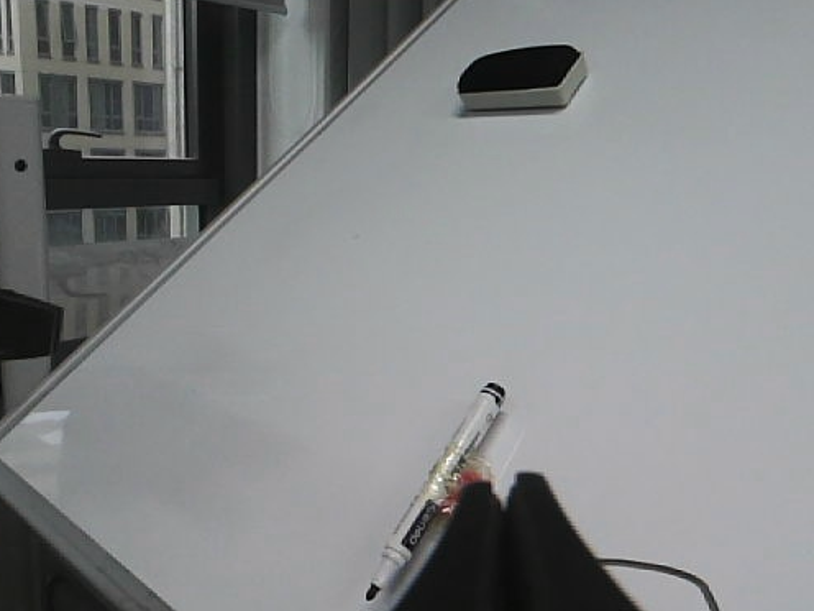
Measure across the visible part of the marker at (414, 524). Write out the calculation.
True size ≈ 13.7 cm
Edge pixels: (368, 600), (498, 387)
Size in pixels = sqrt((498 - 368)^2 + (600 - 387)^2) = 250 px
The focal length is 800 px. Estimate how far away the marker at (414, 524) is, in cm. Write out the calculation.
Distance = focal length * true size / size in pixels = 800 * 13.7 / 250 = 43.8 cm
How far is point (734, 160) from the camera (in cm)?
55.9
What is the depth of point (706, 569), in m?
0.377
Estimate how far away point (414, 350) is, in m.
0.556
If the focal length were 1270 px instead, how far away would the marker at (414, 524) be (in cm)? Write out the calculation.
Distance = focal length * true size / size in pixels = 1270 * 13.7 / 250 = 69.6 cm
